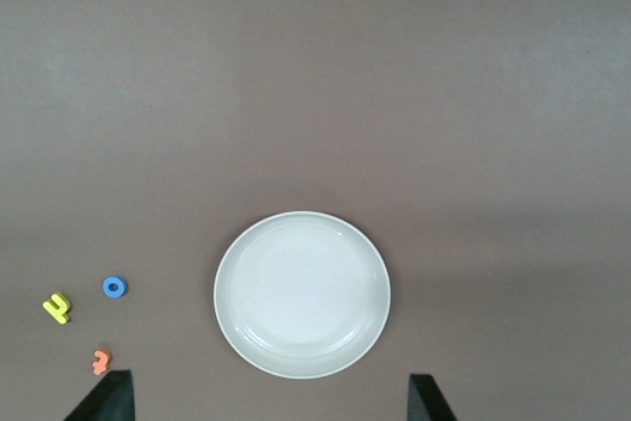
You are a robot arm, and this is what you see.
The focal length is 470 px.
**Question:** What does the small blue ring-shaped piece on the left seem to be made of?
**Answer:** Plastic or foam

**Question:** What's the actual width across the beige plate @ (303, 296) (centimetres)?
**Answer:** 20.1cm.

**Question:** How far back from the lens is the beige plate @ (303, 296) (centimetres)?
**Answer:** 54.4cm.

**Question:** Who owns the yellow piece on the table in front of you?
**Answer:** I can't tell who owns the yellow piece from this photo.

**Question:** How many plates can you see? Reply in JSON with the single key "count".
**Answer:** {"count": 1}

